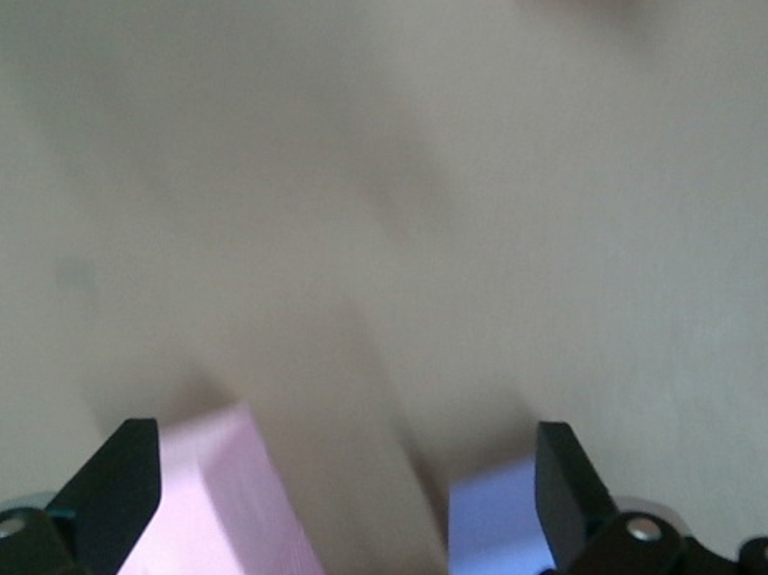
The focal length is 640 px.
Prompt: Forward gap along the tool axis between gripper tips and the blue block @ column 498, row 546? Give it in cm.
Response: The blue block @ column 498, row 546: 7 cm.

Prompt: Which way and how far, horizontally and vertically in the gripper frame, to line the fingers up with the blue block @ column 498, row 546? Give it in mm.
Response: It's 52 mm right and 68 mm down in the gripper's frame.

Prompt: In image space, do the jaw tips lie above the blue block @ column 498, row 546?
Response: Yes.

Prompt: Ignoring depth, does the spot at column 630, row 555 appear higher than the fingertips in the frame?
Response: No.

